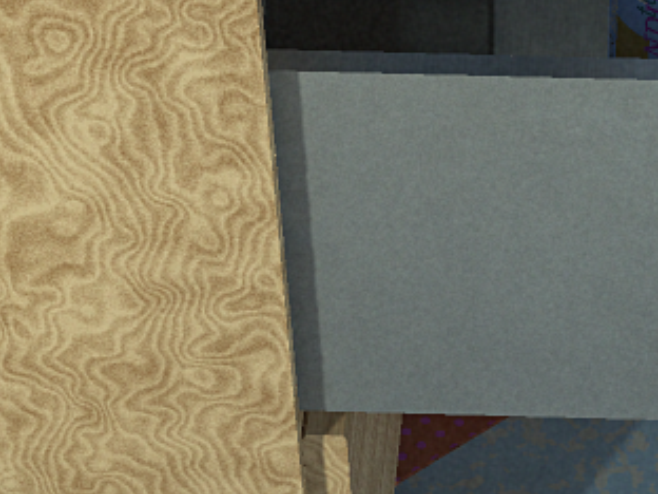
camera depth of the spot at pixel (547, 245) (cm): 55.4
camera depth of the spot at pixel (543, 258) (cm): 55.7
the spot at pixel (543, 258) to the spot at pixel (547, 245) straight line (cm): 0.4
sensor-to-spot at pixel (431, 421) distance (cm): 80.7
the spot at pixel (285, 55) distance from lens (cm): 53.1
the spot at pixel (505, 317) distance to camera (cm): 57.2
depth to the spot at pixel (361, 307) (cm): 57.4
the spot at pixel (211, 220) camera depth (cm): 54.4
